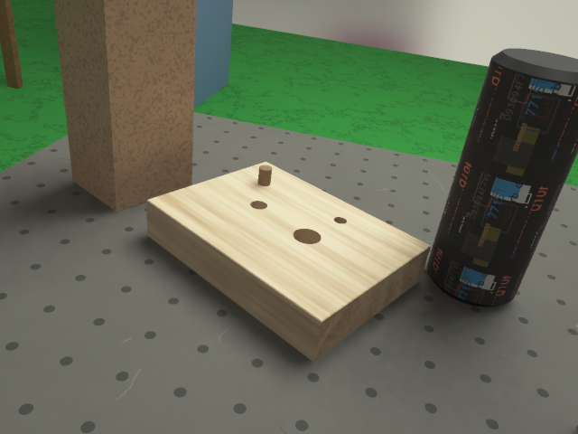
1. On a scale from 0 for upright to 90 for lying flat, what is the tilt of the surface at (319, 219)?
About 90 degrees
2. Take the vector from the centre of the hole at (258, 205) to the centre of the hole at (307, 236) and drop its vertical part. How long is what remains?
About 1.6 inches
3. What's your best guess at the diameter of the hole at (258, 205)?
About 0.4 inches
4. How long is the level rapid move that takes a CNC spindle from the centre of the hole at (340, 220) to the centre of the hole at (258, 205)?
About 2.0 inches
